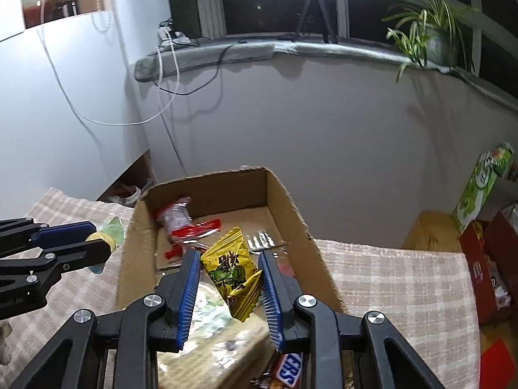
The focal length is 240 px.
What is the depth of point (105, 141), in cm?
59.6
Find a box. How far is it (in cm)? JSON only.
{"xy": [251, 191], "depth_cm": 29.9}
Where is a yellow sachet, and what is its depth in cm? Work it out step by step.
Position in the image: (228, 264)
Opposite edges: (216, 287), (254, 265)
Apparent size = √((254 − 216)² + (287 − 265)²) = 44 px
True size ≈ 2.1 cm
Depth = focal length × true size ÷ apparent size = 240 × 2.1 ÷ 44 = 11.5 cm
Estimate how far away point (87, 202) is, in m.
0.373
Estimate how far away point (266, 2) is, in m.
0.904
